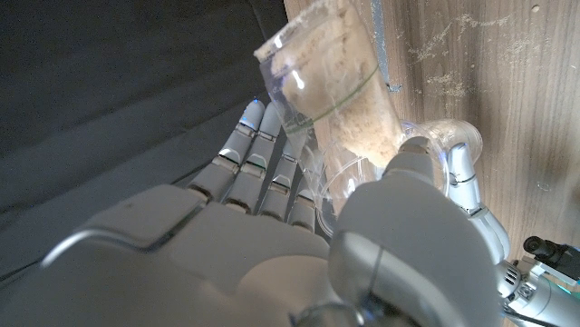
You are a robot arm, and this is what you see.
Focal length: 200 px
What's the depth to the spot at pixel (350, 102) in inches? Reply in plain English. -> It's about 4.1 inches away.
Next: depth of the spot at pixel (389, 23) minus depth of the spot at pixel (327, 26). Use inches. Reply in plain English. -> Approximately 11.0 inches.
how far away is the spot at pixel (97, 202) from the camera in this shot
Use inches. Reply in plain English. -> The depth is 15.5 inches.
What distance is the spot at pixel (211, 34) from the camera at in inches? Reply in plain English. -> It's about 18.7 inches away.
Estimate the distance that separates the spot at pixel (389, 23) and the spot at pixel (211, 34). Use inches. Reply in plain English. -> About 15.2 inches apart.
